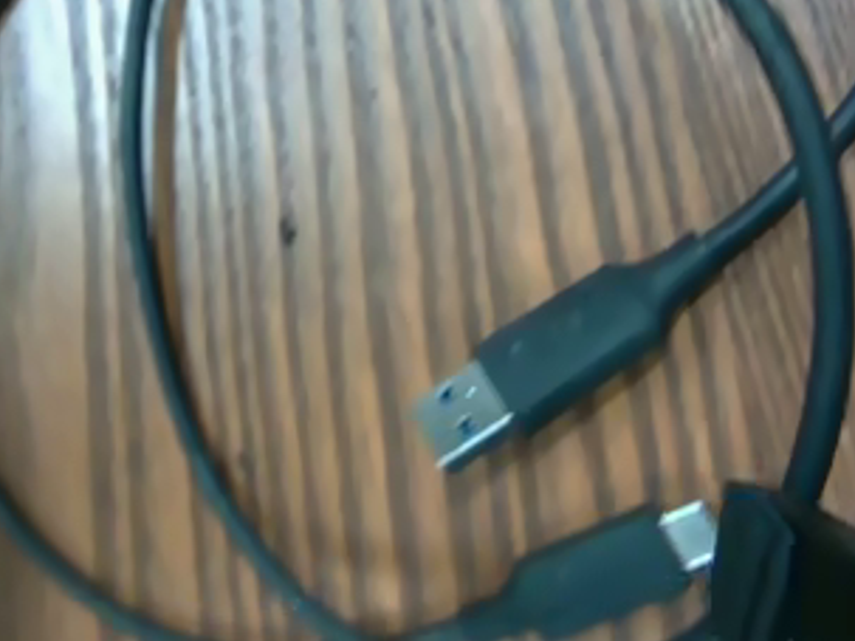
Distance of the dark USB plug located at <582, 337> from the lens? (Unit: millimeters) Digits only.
129
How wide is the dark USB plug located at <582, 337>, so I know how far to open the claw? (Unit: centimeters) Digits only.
1.4
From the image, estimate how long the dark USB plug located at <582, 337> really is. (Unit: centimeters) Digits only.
4.6
